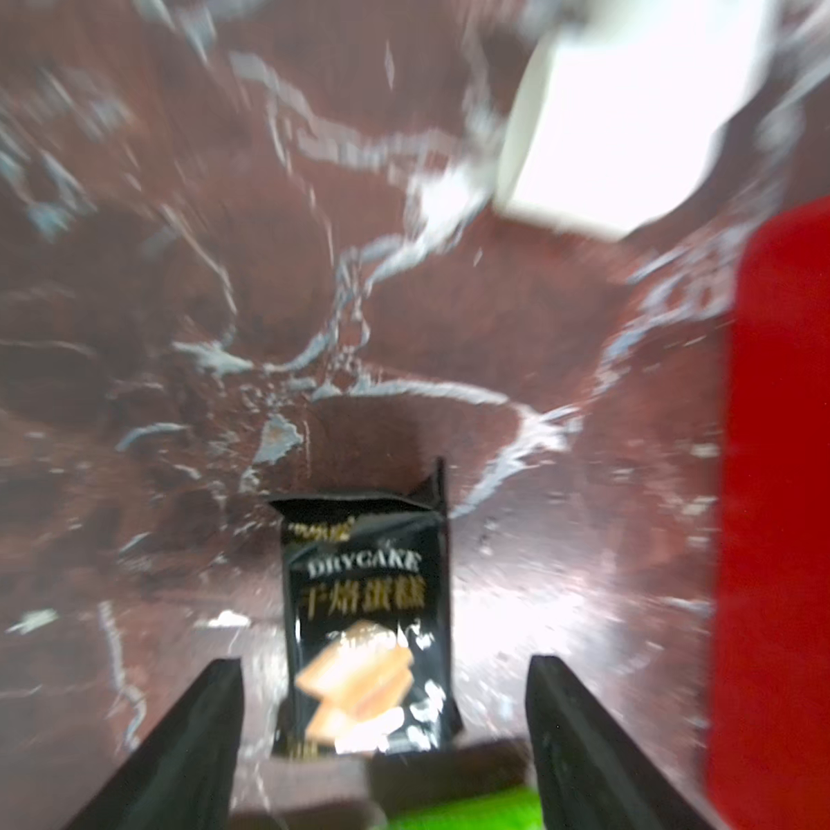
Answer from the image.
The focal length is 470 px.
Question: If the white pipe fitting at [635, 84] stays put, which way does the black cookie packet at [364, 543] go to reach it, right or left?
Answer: right

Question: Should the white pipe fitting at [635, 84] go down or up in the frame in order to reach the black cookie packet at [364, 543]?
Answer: down

